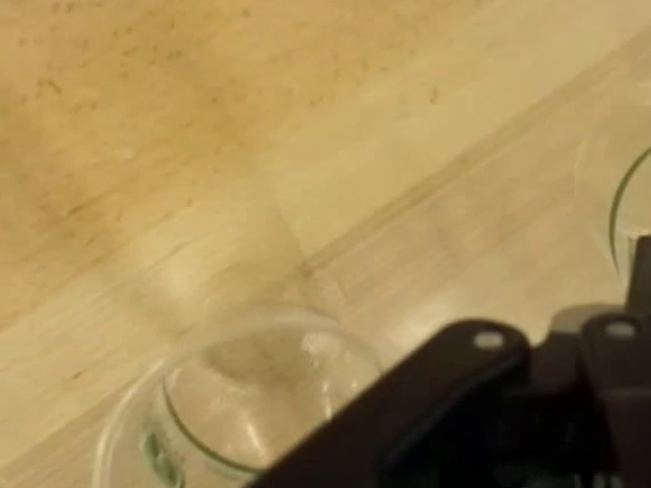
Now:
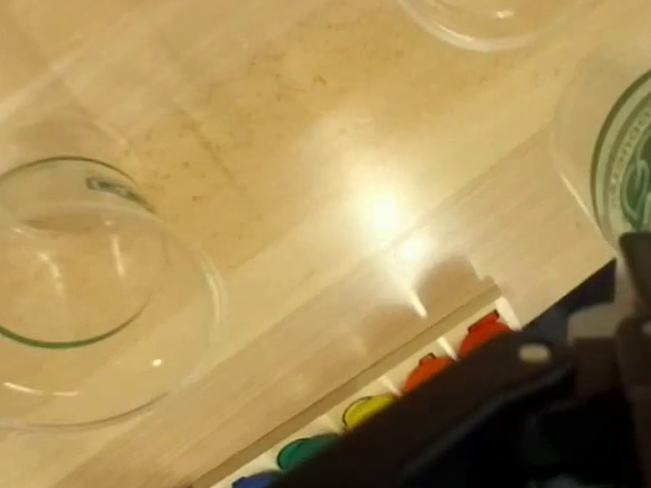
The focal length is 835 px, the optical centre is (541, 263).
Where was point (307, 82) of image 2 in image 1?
[30, 83]
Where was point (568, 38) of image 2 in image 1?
[445, 43]
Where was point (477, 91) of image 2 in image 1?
[310, 114]
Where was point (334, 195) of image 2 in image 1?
[95, 258]
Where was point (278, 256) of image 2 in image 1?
[15, 350]
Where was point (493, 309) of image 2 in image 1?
hidden
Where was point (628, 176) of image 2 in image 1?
moved
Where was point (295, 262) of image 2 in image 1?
[44, 360]
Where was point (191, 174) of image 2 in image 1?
out of view
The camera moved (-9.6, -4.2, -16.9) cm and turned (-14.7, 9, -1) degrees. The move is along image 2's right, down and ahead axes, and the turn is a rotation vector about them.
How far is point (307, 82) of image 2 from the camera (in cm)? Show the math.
Match in image 1: (30, 83)
Lens distortion: small
Without the rotation = (30, 83) rotated by (14.7, -9, 1) degrees = (-236, -215)
Parallax in x = -236 − 307 = -543 px
Pixels from centre = -236 − 541 = -777 px
Depth = (focal length × move right − pixels from centre × move ahead) ÷ parallax = (835 × (-9.6) − (-777) × (-16.9)) ÷ (-543) = (-8016 − 13131.3) ÷ (-543) = -21147.3 ÷ (-543) = 38.9 cm
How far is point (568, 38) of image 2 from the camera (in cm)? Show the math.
Match in image 1: (445, 43)
Lens distortion: small
Without the rotation = (445, 43) rotated by (14.7, -9, 1) degrees = (295, -225)
Parallax in x = 295 − 568 = -273 px
Pixels from centre = 295 − 541 = -246 px
Depth = (focal length × move right − pixels from centre × move ahead) ÷ parallax = (835 × (-9.6) − (-246) × (-16.9)) ÷ (-273) = (-8016 − 4157.4) ÷ (-273) = -12173.4 ÷ (-273) = 44.6 cm
